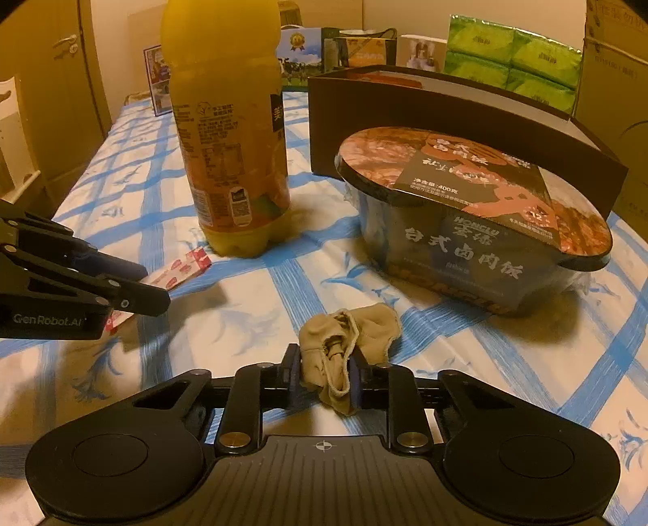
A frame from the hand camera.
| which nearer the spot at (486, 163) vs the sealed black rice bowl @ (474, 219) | sealed black rice bowl @ (474, 219) |
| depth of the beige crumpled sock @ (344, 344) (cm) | 13 |
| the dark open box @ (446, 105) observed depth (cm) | 22 |
